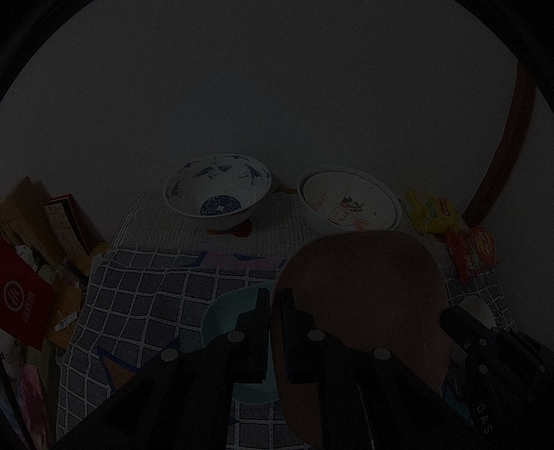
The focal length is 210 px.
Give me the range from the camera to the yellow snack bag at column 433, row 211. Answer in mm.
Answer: Roughly 368 mm
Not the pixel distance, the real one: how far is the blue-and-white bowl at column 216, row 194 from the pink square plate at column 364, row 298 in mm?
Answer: Roughly 339 mm
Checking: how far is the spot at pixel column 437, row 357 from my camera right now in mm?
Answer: Roughly 110 mm
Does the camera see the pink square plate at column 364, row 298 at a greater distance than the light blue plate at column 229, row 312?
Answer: No
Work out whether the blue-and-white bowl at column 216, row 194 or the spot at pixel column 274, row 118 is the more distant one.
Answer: The blue-and-white bowl at column 216, row 194
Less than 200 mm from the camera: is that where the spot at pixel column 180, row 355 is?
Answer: Yes
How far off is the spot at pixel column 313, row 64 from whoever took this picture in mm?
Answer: Roughly 265 mm
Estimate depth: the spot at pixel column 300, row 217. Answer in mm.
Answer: Roughly 403 mm
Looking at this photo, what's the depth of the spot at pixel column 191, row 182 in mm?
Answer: Roughly 376 mm
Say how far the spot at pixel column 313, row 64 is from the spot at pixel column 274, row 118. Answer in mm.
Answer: Roughly 127 mm
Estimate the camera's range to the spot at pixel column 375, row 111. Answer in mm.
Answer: Roughly 326 mm
